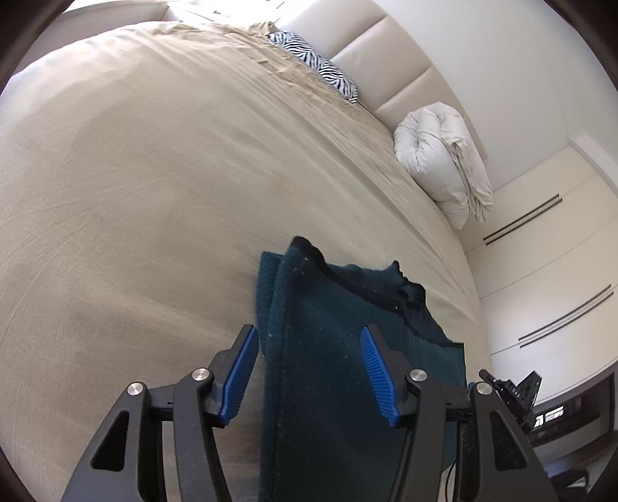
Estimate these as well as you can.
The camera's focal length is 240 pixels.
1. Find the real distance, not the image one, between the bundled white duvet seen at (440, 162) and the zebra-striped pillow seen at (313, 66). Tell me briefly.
roughly 80.0 cm
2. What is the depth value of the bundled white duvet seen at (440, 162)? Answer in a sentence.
I'd say 94.6 cm.
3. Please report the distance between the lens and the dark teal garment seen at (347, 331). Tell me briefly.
About 20.3 cm.
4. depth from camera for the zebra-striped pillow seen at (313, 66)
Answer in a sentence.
I'd estimate 88.4 cm.
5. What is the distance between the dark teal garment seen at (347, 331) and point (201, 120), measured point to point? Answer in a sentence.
They're about 27.0 cm apart.
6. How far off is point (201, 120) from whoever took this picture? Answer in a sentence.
It's 20.9 cm away.
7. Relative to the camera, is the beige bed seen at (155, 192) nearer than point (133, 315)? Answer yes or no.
No.
